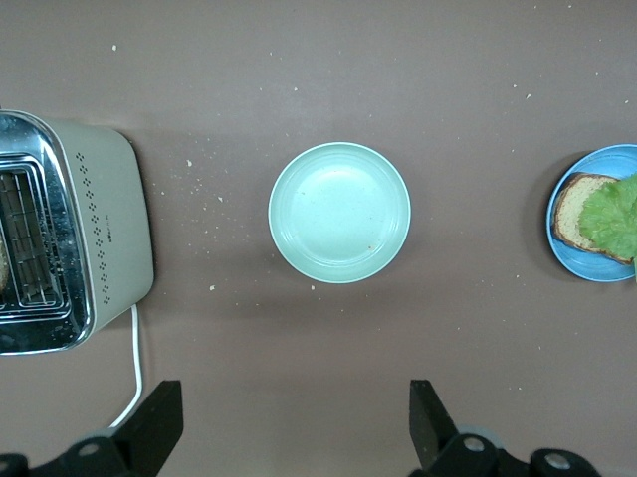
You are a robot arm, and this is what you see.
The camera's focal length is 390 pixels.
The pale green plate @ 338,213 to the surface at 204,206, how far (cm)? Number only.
19.4

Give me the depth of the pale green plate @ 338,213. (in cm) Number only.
55.5

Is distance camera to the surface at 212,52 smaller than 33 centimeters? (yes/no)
no

